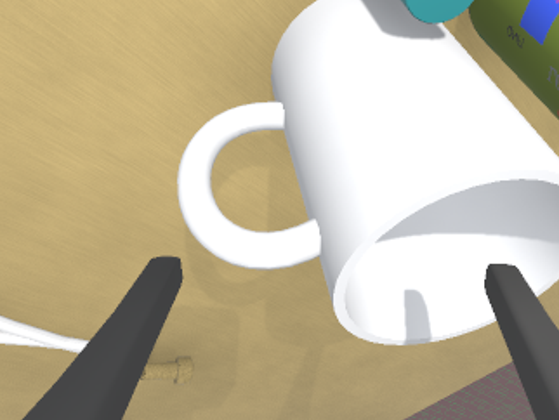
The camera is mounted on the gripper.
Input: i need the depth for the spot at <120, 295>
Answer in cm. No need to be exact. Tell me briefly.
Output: Depth: 28 cm.
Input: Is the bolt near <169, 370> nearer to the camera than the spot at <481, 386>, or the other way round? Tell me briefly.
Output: the bolt near <169, 370>
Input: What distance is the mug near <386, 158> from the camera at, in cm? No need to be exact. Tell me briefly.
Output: I'd estimate 12 cm.
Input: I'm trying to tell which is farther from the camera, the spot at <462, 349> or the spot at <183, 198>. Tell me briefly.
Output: Farther: the spot at <462, 349>
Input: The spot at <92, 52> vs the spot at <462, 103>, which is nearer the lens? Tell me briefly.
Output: The spot at <462, 103> is closer.
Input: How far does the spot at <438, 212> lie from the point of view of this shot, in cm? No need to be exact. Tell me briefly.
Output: I'd say 18 cm.
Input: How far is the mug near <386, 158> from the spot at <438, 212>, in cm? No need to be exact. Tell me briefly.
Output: 7 cm
